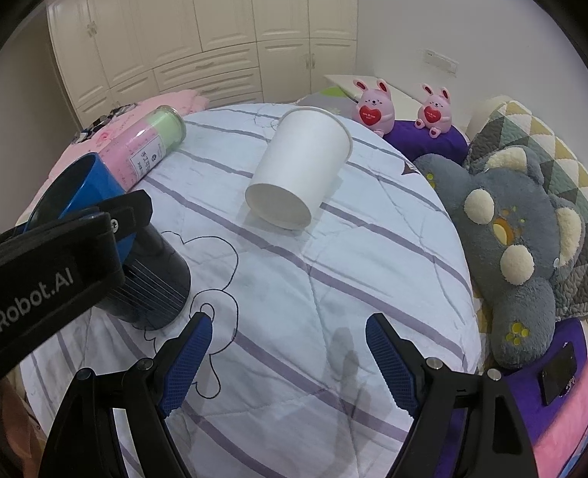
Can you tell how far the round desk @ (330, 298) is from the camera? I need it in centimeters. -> 15.1 cm or so.
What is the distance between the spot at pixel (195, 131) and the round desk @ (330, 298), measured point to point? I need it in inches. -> My estimate is 12.4 in.
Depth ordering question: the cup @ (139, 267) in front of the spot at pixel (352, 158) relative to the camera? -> yes
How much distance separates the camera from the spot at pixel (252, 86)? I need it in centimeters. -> Close to 155.4 cm.
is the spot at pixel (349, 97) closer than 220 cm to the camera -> yes
